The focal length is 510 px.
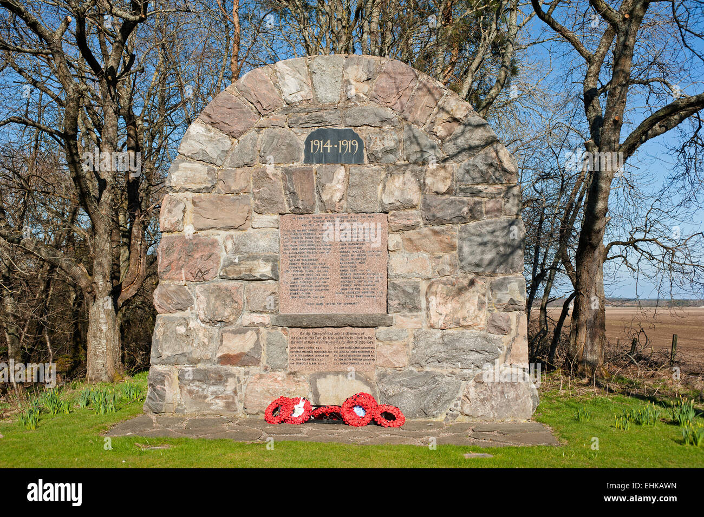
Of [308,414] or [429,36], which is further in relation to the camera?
[429,36]

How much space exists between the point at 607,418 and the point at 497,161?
2.86 meters

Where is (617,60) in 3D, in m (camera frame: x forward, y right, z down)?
(7.12, 3.71, -2.78)

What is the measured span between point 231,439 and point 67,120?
5722 millimetres

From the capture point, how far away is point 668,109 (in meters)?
6.90

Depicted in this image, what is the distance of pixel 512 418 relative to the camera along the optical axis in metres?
5.12

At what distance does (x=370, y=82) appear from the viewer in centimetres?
548

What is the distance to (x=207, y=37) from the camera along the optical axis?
1131 cm

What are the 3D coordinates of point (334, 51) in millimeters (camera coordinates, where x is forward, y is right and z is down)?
(10609, -367, -4329)

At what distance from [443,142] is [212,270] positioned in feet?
9.20

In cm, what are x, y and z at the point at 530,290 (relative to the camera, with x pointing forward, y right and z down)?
(927, 325, 59)

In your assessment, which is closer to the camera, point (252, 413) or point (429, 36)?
point (252, 413)

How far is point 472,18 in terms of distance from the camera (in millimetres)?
10352

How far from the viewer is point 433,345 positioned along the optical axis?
17.0ft

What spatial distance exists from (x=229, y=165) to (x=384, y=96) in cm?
183

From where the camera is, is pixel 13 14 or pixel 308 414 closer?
pixel 308 414

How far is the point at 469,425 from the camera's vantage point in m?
4.97

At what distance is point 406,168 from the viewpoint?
536 centimetres

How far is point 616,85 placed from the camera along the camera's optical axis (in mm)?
7062

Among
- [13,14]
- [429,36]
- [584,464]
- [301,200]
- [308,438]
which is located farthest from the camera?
[429,36]

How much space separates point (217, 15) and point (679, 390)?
37.1 ft

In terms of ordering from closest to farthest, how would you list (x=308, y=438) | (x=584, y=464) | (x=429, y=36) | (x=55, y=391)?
(x=584, y=464)
(x=308, y=438)
(x=55, y=391)
(x=429, y=36)

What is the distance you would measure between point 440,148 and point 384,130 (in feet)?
2.05
